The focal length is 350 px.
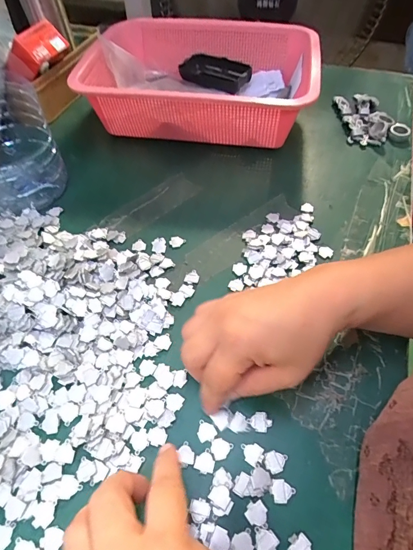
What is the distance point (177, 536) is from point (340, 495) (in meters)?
0.12

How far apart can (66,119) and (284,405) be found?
1.592 ft

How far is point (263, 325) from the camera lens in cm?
22.6

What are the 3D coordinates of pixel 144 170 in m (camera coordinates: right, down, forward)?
(-0.079, -0.134, 0.452)

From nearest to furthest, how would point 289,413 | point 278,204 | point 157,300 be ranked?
point 289,413 → point 157,300 → point 278,204

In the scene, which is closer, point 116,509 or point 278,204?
point 116,509

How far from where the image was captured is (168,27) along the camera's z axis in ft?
1.69

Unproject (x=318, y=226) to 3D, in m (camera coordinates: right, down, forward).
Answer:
(0.121, -0.052, 0.383)

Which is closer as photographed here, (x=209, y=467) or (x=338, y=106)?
(x=209, y=467)

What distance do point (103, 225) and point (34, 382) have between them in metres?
0.18

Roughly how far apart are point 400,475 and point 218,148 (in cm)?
40.3

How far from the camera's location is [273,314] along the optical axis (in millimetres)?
229

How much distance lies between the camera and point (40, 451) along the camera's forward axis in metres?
0.26

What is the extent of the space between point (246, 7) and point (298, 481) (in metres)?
0.67

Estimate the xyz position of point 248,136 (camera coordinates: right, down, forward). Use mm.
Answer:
(54, -175, 448)

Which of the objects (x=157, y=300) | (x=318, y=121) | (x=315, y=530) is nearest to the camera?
(x=315, y=530)

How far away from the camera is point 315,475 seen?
24.6 cm

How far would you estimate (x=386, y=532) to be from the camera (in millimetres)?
195

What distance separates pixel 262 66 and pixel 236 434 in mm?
522

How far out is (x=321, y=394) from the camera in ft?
0.92

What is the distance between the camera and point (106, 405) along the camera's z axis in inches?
10.74

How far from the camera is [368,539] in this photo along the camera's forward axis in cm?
20.8

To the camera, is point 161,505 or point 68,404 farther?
point 68,404
